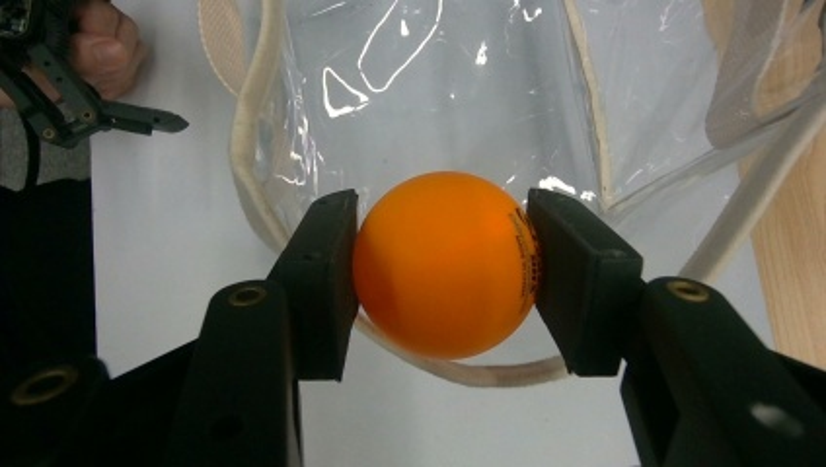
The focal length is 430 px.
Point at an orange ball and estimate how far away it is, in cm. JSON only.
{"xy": [445, 255], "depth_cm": 8.6}
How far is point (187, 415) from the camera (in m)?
0.05
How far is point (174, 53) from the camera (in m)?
0.34
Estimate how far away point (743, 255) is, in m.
0.31
